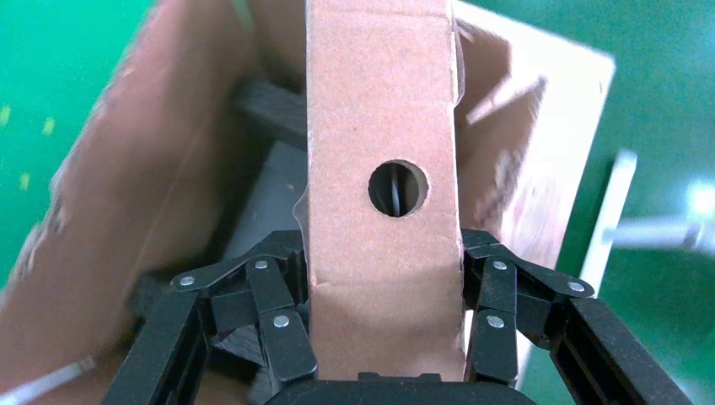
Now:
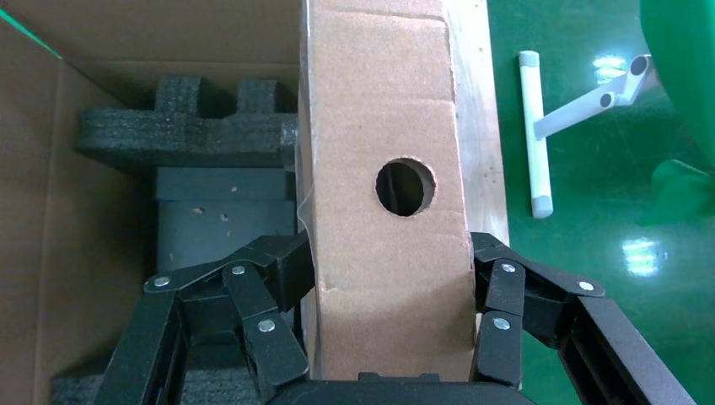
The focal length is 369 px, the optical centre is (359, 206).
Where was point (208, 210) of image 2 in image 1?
[298, 188]
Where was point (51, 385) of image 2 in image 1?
[140, 279]
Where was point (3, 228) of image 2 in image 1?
[168, 148]
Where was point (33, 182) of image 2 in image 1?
[196, 120]
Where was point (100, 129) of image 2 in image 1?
[256, 96]
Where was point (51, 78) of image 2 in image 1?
[240, 46]
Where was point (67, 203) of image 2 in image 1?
[207, 144]
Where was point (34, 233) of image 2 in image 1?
[180, 158]
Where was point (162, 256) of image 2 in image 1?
[245, 211]
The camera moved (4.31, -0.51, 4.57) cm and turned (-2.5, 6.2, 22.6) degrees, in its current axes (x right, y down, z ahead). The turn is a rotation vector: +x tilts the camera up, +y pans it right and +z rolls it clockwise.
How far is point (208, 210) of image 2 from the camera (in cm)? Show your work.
Same point in image 1: (298, 188)
Lens distortion: small
Without the rotation = (298, 188) rotated by (2.5, -6.2, -22.6) degrees = (251, 205)
Shift in x = 251 - 208 = 43 px
Pixels from centre = 251 - 359 = -108 px
Depth = (focal length × move right - pixels from centre × move ahead) / shift = (369 × 4.31 - (-108) × 4.57) / 43 = (1590.39 - (-493.56)) / 43 = 2083.95 / 43 = 48.5 cm
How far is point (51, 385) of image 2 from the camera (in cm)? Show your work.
Same point in image 1: (140, 279)
Lens distortion: small
Without the rotation = (140, 279) rotated by (2.5, -6.2, -22.6) degrees = (132, 358)
Shift in x = 132 - 51 = 81 px
Pixels from centre = 132 - 359 = -227 px
Depth = (focal length × move right - pixels from centre × move ahead) / shift = (369 × 4.31 - (-227) × 4.57) / 81 = (1590.39 - (-1037.39)) / 81 = 2627.78 / 81 = 32.4 cm
